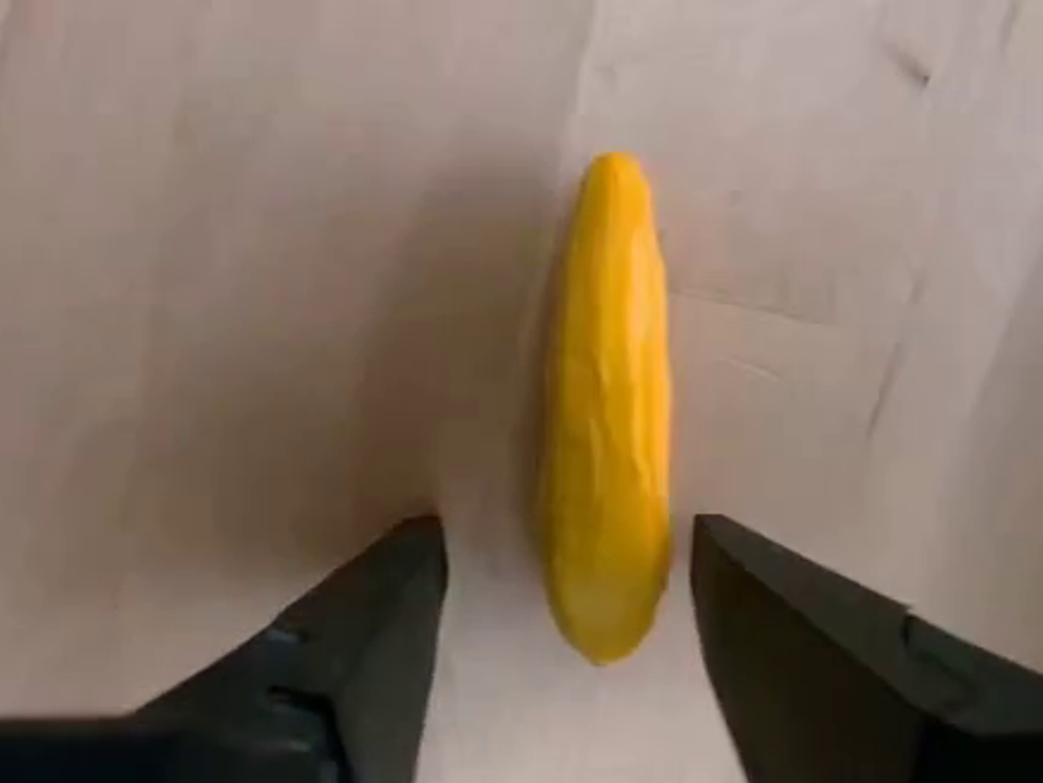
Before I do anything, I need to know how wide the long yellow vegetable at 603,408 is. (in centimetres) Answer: Somewhere near 1.5 centimetres.
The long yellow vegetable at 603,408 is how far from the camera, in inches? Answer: 3.5 inches or so.
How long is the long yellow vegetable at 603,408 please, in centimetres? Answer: 6.2 centimetres.
